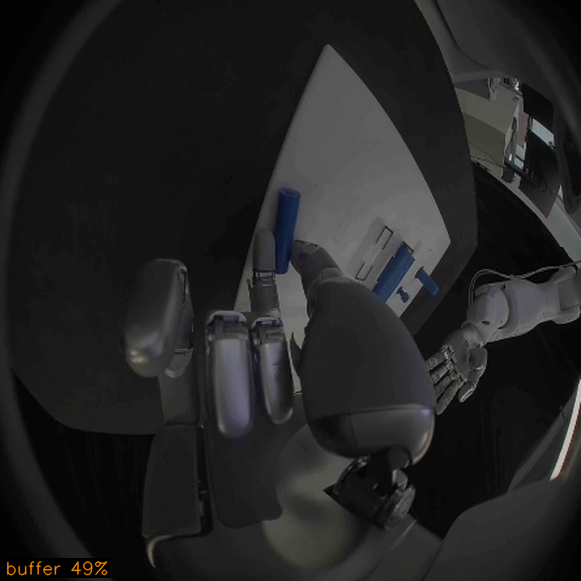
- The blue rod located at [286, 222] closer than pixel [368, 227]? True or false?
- True
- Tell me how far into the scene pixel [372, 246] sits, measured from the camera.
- 6.8 inches
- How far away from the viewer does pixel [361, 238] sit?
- 6.4 inches
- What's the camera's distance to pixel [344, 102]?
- 3.4 inches
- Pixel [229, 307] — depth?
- 5.9 inches
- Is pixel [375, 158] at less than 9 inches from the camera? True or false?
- True
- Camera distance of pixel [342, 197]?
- 5.1 inches
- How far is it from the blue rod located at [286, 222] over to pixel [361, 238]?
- 3.4 inches
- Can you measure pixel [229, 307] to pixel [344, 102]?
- 6.1 inches
